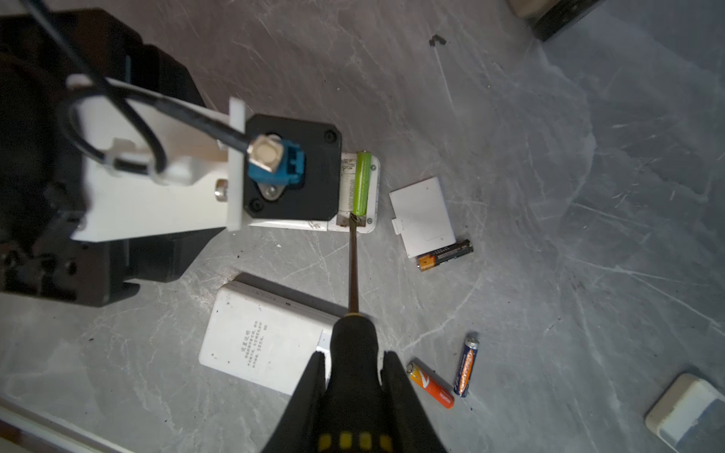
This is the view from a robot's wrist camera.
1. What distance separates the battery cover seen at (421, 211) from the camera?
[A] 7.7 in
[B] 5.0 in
[A] 7.7 in
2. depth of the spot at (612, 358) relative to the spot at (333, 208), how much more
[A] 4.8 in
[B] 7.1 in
[A] 4.8 in
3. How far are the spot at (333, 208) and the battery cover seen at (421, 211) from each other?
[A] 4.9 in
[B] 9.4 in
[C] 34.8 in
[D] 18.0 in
[A] 4.9 in
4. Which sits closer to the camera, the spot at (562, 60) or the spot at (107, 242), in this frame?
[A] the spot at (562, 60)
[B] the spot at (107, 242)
[B] the spot at (107, 242)
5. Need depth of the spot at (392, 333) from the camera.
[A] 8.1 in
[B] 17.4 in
[A] 8.1 in
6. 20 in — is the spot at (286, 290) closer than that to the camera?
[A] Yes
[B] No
[A] Yes
